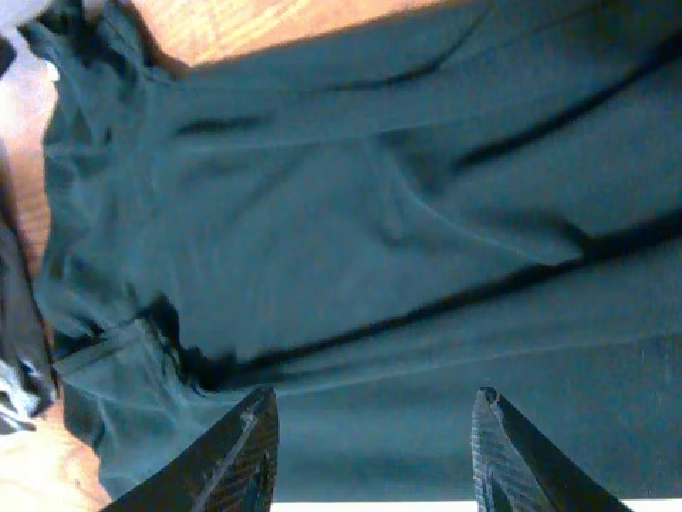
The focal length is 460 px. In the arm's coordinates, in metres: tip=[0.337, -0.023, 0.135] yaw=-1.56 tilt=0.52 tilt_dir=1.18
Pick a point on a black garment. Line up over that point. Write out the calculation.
Black garment: at (492, 192)
Going straight down, the gripper lands at: (521, 263)
Error right in the picture ≈ -0.016 m
Error up in the picture ≈ 0.033 m
Picture right, in the arm's axes = (cos(yaw), sin(yaw)) = (cos(-1.56), sin(-1.56)) = (0.011, -1.000)
Picture up, in the arm's axes = (-sin(yaw), cos(yaw)) = (1.000, 0.011)
Move = error right * picture right + error up * picture up = -0.016 * (0.011, -1.000) + 0.033 * (1.000, 0.011) = (0.033, 0.016) m
Target = tip + move = (0.337, -0.023) + (0.033, 0.016) = (0.370, -0.007) m
Length of the move = sqrt(0.033^2 + 0.016^2) = 0.037 m
Lined up already (within 0.02 m)? 0.037 >= 0.02, so no
